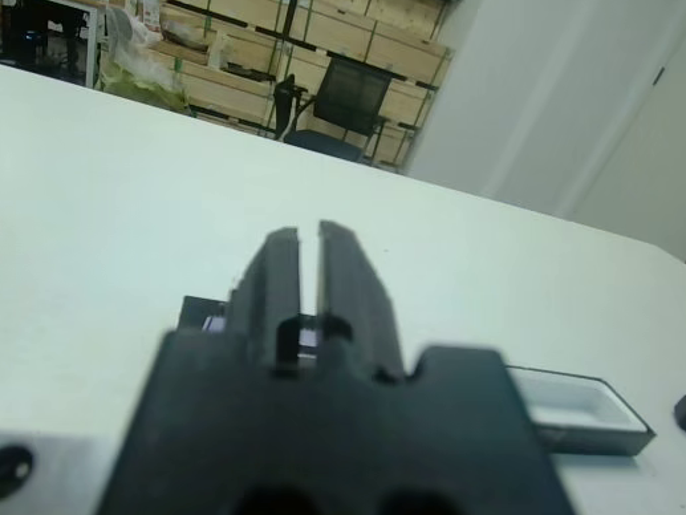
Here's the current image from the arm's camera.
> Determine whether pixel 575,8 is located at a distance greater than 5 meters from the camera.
No
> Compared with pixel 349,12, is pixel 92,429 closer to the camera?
Yes
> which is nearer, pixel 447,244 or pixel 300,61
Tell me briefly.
Checking pixel 447,244 against pixel 300,61, the one with less depth is pixel 447,244.
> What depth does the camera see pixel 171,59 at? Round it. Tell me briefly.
The depth of pixel 171,59 is 2.7 meters.
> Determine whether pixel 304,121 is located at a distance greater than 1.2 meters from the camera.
Yes
